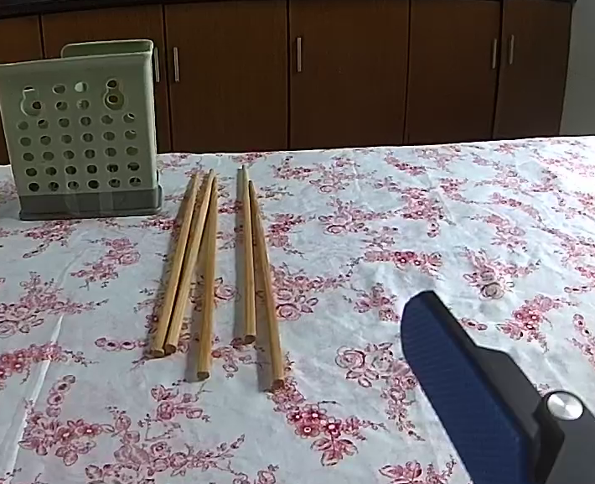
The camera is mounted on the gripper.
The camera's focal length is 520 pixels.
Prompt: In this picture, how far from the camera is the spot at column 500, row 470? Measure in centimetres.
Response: 7.7 centimetres

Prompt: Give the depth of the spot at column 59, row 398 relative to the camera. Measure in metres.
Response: 0.244 metres

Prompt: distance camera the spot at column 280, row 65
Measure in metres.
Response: 1.502 metres

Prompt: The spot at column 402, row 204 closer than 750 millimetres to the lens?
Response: Yes

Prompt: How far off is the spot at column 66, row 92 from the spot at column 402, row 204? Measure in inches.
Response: 12.1 inches

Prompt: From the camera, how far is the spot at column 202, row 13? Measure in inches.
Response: 53.8 inches

